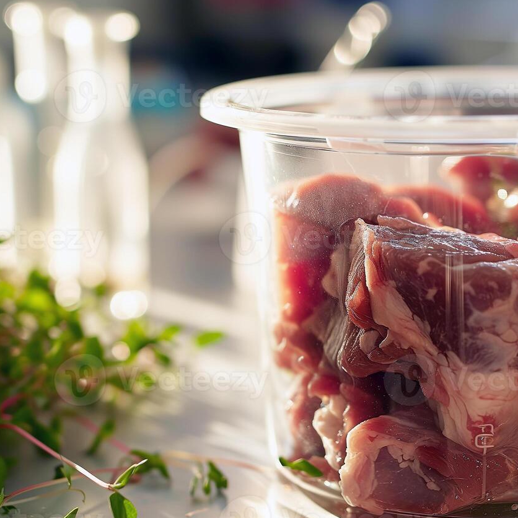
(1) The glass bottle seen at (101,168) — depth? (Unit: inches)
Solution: Approx. 20.3 in.
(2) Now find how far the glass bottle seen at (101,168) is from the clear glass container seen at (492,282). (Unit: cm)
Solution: Approx. 27.3 cm.
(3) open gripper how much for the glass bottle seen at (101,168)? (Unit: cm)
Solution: Approx. 3.7 cm.
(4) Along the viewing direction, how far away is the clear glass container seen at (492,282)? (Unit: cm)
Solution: Approx. 28.5 cm.
